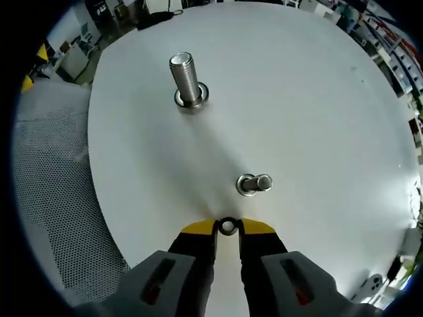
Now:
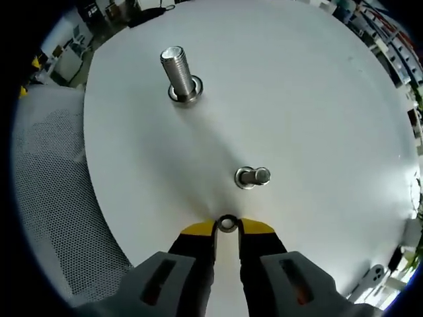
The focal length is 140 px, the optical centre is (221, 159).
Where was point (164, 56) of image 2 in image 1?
[173, 62]
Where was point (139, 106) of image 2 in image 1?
[144, 109]
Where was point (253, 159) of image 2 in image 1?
[254, 166]
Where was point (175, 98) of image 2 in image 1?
[181, 104]
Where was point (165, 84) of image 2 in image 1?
[172, 89]
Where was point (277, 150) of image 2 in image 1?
[278, 158]
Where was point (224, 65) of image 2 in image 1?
[229, 73]
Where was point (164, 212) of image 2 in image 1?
[165, 215]
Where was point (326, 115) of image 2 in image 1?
[327, 125]
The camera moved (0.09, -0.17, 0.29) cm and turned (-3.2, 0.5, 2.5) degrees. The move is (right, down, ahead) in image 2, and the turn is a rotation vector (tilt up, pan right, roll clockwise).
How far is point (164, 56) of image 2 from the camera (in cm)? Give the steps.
In image 1: (173, 62)
Lens distortion: too large to triangulate
Estimated depth ≈ 7.5 cm
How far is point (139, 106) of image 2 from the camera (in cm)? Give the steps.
In image 1: (144, 109)
Lens distortion: too large to triangulate
Estimated depth ≈ 14.0 cm
